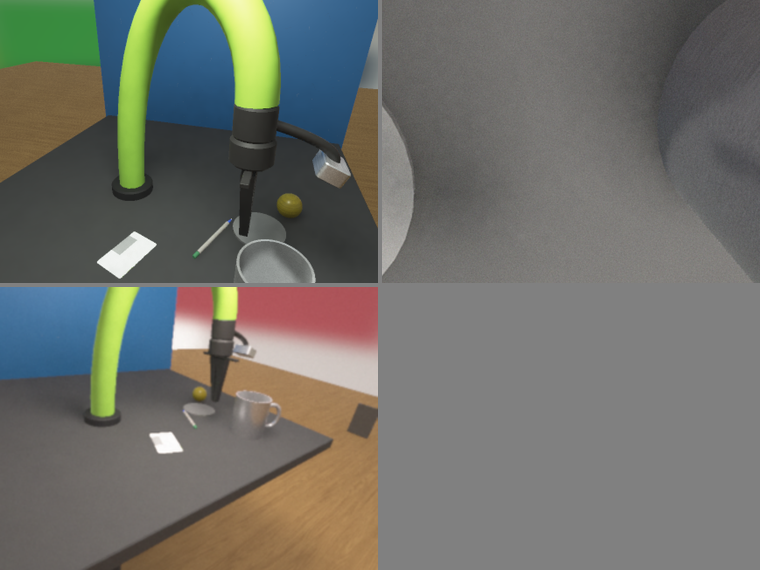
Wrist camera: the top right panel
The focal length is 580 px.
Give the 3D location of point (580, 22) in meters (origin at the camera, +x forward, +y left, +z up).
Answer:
(0.176, -0.003, 0.036)

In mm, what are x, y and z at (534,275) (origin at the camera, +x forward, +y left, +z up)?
(200, 13, -47)

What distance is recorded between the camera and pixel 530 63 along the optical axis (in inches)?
6.97

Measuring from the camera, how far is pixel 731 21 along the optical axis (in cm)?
16.5

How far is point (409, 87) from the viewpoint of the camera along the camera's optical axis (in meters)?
0.173

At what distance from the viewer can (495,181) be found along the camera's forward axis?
0.613ft

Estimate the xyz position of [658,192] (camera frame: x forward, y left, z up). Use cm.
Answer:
(19.7, -2.9, -1.7)

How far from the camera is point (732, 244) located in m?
0.144

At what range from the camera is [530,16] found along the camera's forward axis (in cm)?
17.3

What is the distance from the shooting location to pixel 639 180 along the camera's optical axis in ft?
0.639

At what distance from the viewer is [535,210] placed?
19.2 centimetres

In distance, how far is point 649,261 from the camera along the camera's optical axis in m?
0.205
